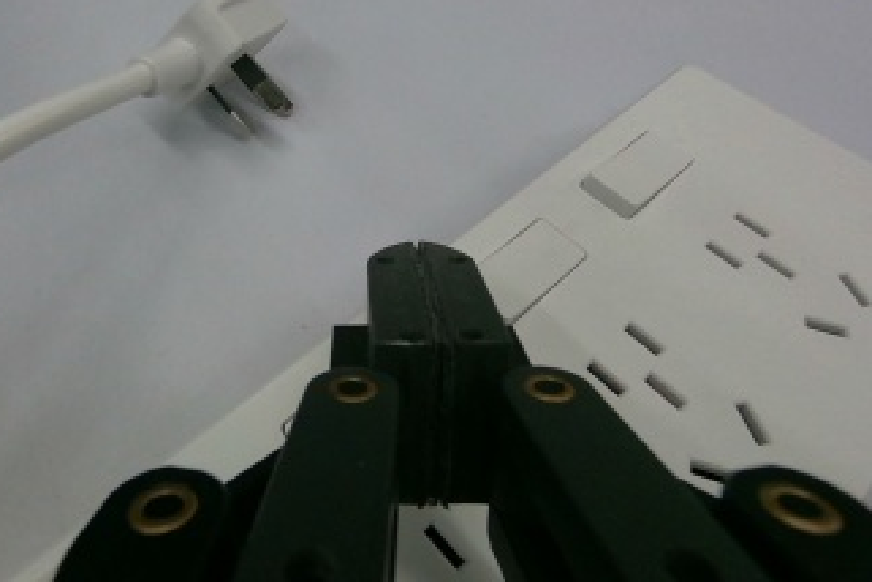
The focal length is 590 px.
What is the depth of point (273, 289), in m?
0.151
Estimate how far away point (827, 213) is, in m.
0.136
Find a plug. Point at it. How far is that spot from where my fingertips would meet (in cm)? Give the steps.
Where the fingertips would meet: pixel (412, 289), depth ≈ 11.2 cm
Plug: pixel (207, 47), depth ≈ 15.6 cm
Forward = object depth − fingertip depth = 15.6 − 11.2 = 4.4 cm
Right of the fingertips ≈ -5.1 cm
Down from the fingertips ≈ -6.2 cm
Straight-line distance = √(forward² + right² + down²) = √(4.4² + (-5.1)² + (-6.2)²) = 9.2 cm
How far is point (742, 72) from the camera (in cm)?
20.3
